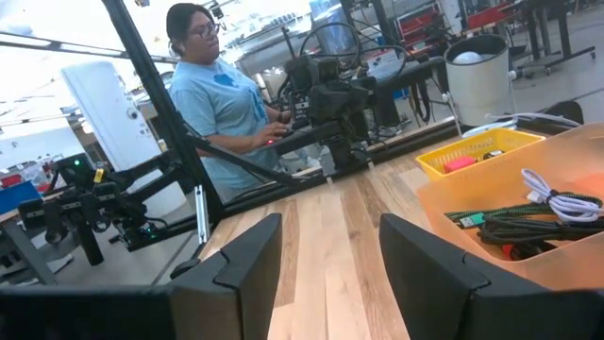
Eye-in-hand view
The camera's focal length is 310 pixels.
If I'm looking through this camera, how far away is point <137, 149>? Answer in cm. 392.5
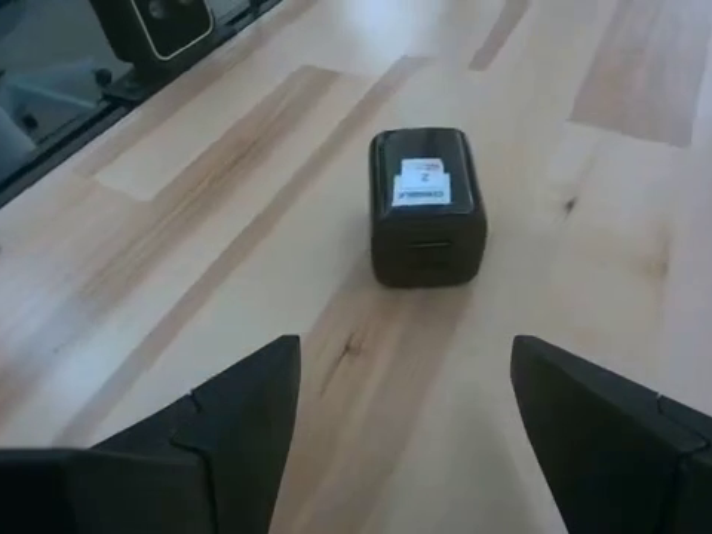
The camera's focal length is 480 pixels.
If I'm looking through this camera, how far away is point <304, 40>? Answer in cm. 26.2
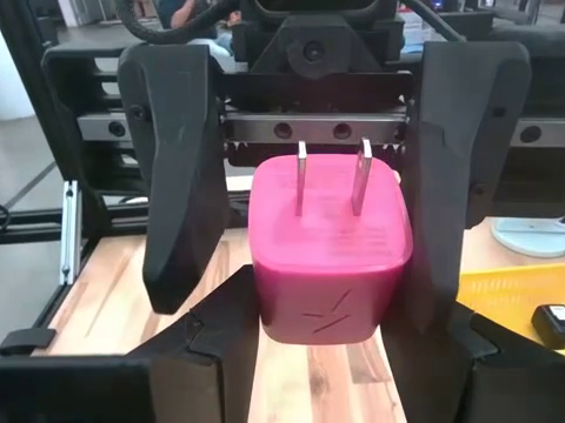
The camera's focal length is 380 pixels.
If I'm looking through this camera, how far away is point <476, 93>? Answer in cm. 9.8
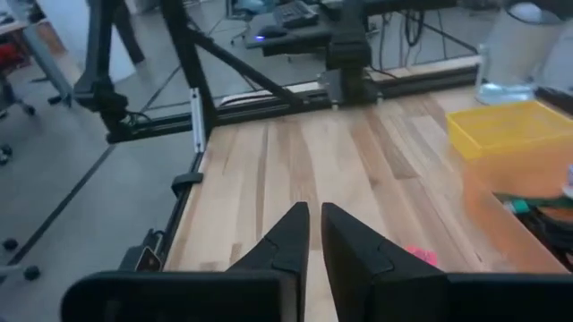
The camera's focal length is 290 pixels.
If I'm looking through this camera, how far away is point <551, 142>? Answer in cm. 41.8
